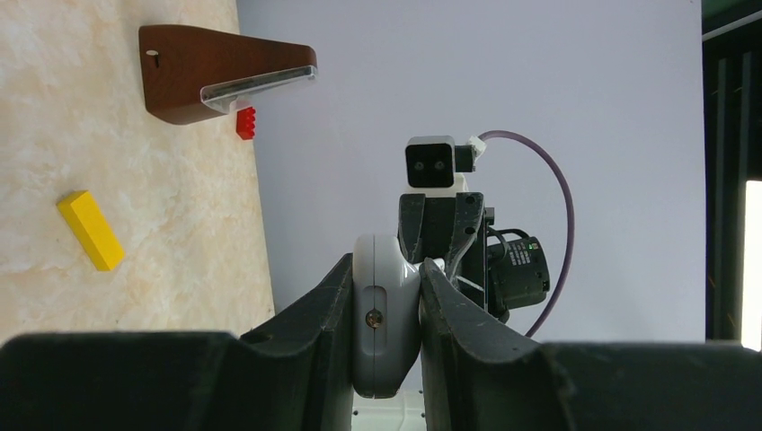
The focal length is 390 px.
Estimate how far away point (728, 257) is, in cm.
211.9
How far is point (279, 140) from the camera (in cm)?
83.2
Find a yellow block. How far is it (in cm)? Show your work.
Pixel: (77, 206)
Opposite edges: (70, 195), (115, 266)
Span in pixels = √((115 − 70)² + (266 − 195)²) = 84 px
Actual span ≈ 7.7 cm
Distance = focal length × actual span ÷ span in pixels = 390 × 7.7 ÷ 84 = 35.8 cm
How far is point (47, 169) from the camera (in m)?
0.324
